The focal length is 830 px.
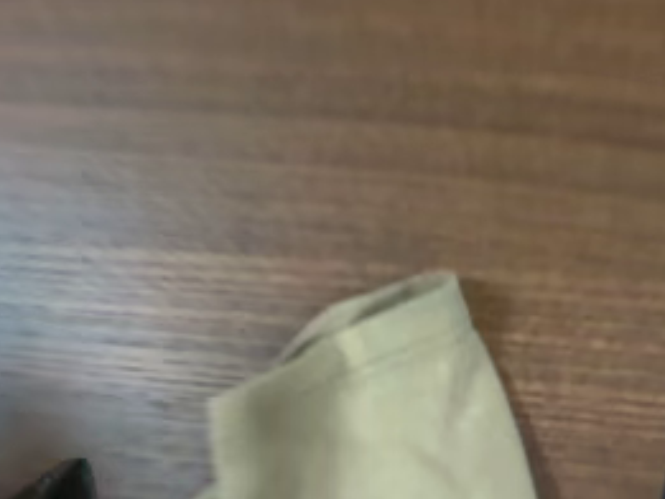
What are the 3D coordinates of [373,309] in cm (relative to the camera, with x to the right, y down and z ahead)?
(1.1, 1.5, 21.7)

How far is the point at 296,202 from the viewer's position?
9.06 inches

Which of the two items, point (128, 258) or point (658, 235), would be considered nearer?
point (658, 235)

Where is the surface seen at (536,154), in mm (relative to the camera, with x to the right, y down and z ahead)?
(55, -26, 217)

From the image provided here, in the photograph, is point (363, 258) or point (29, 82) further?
point (29, 82)

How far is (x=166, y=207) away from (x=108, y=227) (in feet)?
0.059

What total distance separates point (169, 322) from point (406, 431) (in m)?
0.072

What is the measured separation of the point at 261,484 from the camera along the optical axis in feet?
0.706

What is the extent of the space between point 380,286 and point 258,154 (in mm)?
53

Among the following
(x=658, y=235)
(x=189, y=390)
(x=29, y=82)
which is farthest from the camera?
(x=29, y=82)

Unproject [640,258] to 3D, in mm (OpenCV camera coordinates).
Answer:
(79, 2, 205)

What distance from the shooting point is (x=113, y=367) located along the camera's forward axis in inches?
9.14

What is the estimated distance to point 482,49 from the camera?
22.8 cm

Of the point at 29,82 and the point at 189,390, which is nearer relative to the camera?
the point at 189,390

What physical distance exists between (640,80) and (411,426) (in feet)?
0.360

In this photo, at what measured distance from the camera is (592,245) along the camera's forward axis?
0.685 feet

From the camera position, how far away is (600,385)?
7.92 inches

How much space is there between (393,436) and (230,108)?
10.4 centimetres

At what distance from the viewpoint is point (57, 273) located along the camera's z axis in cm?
24.2

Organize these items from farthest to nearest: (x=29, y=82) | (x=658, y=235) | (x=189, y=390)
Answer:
(x=29, y=82) → (x=189, y=390) → (x=658, y=235)

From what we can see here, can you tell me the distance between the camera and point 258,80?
9.50 inches

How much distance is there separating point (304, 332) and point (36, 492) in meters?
0.138

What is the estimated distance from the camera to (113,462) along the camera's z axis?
0.742 feet
